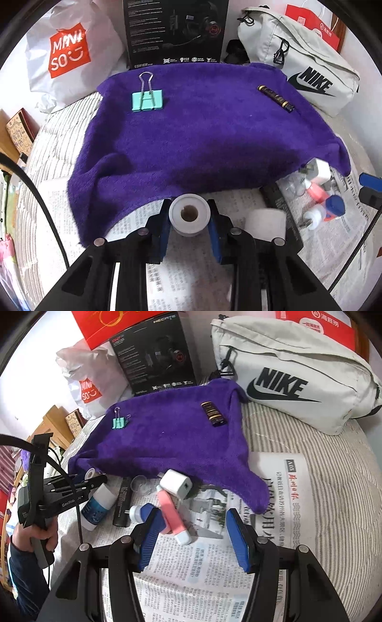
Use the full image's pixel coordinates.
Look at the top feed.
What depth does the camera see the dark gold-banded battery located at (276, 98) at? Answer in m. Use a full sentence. From where the picture was taken, the dark gold-banded battery located at (276, 98) is about 0.210 m away.
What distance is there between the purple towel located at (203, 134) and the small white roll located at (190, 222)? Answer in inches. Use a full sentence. The estimated distance from the small white roll located at (190, 222) to the purple towel located at (203, 134) is 4.1 in.
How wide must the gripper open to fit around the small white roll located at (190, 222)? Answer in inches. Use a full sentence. The span of the small white roll located at (190, 222) from edge to edge is 1.1 in.
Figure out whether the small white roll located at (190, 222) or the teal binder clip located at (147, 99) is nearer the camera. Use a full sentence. Between the small white roll located at (190, 222) and the teal binder clip located at (147, 99), the nearer to the camera turns out to be the small white roll.
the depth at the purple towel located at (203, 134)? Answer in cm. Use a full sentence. Along the camera's viewing axis, the purple towel located at (203, 134) is 16.4 cm out.
